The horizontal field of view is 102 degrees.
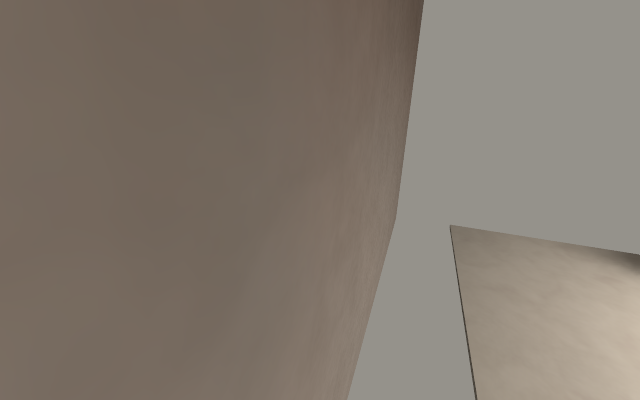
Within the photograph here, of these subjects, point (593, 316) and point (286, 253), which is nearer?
point (286, 253)

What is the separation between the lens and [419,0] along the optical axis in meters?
2.713

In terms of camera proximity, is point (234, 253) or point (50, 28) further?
point (234, 253)

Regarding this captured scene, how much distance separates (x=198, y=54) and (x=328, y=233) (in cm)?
62.7

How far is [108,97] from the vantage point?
8.09 inches

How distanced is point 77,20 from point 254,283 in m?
0.385

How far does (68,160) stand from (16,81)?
0.173 ft

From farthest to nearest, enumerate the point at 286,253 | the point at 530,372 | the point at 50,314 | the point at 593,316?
the point at 593,316
the point at 530,372
the point at 286,253
the point at 50,314

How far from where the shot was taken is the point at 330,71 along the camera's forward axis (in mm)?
643

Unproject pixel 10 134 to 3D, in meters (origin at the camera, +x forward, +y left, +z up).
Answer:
(0.160, 0.189, 0.040)

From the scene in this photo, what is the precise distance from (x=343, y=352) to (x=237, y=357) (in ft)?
3.804

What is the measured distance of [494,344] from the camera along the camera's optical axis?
225.2cm

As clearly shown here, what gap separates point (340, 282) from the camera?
109.2 cm

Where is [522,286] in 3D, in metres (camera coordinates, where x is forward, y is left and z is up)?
(2.934, -2.280, -0.974)

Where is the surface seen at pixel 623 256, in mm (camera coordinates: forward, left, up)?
(3490, -4065, -757)

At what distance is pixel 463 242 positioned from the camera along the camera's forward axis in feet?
12.460

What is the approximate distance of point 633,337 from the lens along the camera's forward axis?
7.626ft

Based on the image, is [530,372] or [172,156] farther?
[530,372]

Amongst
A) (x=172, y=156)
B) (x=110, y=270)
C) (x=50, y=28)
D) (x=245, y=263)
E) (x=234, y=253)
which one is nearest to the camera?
(x=50, y=28)

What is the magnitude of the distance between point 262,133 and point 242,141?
0.052 metres

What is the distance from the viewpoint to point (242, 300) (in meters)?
0.423

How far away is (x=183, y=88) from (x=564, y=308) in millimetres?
3729

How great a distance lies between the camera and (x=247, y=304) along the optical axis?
43.9 centimetres
